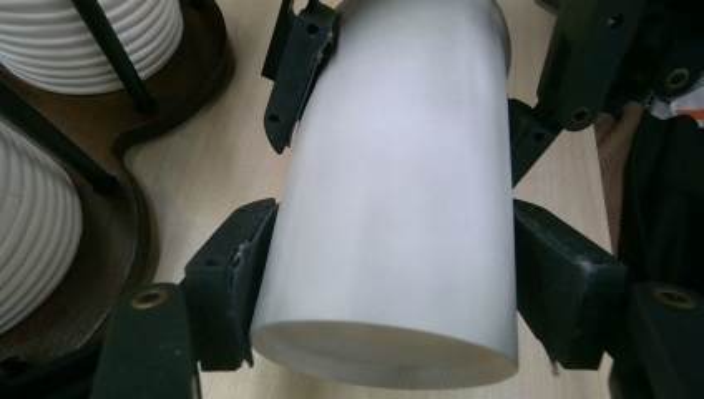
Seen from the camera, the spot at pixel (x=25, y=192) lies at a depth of 4.1 inches.
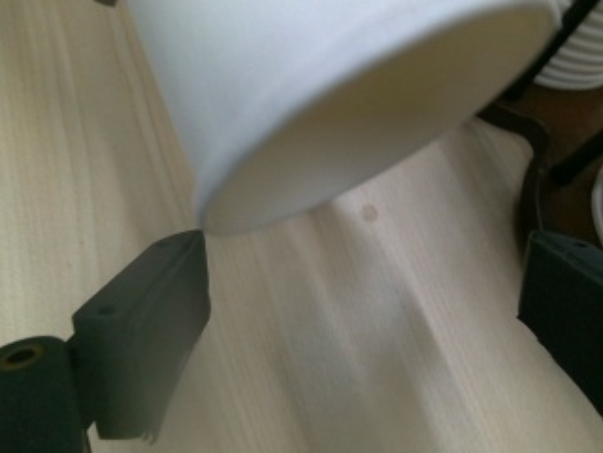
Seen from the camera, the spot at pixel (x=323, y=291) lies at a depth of 5.4 inches.
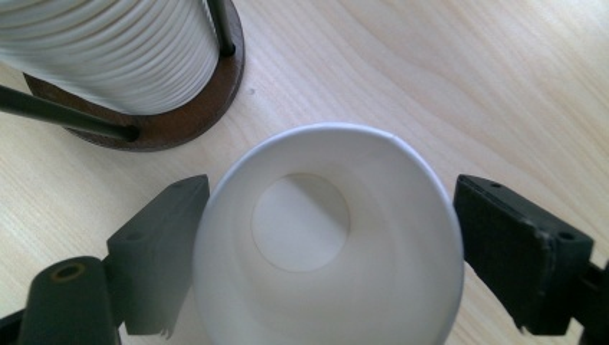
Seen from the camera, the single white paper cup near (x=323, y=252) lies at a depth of 6.7 inches.
